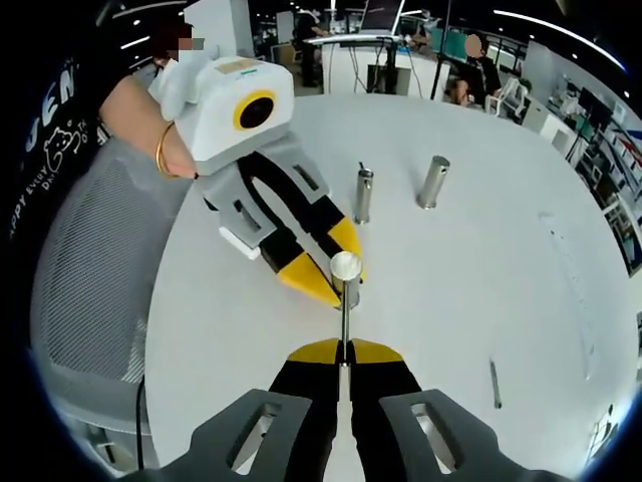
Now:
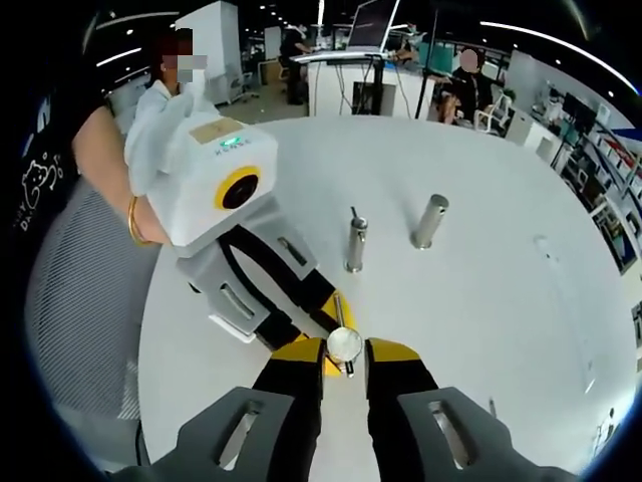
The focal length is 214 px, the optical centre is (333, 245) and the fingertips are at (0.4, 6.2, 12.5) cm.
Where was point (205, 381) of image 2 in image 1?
[213, 317]
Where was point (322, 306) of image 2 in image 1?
[328, 231]
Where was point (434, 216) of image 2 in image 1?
[436, 176]
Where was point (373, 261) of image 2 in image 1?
[379, 214]
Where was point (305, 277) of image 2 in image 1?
[315, 201]
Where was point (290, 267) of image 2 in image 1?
[302, 191]
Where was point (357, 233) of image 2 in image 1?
[364, 181]
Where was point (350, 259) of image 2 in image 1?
[358, 212]
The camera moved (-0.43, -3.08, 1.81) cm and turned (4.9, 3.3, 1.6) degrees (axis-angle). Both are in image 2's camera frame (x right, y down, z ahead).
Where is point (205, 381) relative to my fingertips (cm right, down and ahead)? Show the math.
Match in image 1: (213, 317)
Lens distortion: too large to triangulate
Depth ≈ 13.4 cm
Right of the camera ≈ -11.4 cm
Down from the camera ≈ 12.0 cm
Offset = (right, down, depth) - fingertips = (-11.4, 12.0, 13.4) - (0.4, 6.2, 12.5) = (-11.8, 5.8, 0.9) cm
Would closing now pinch that exact spot? no
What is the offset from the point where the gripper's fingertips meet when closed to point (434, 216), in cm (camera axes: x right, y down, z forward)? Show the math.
Match in image 1: (436, 176)
Lens distortion: too large to triangulate
Depth ≈ 18.7 cm
Right of the camera ≈ 9.6 cm
Down from the camera ≈ -2.8 cm
Offset = (right, down, depth) - fingertips = (9.6, -2.8, 18.7) - (0.4, 6.2, 12.5) = (9.2, -9.0, 6.2) cm
Would closing now pinch that exact spot? no
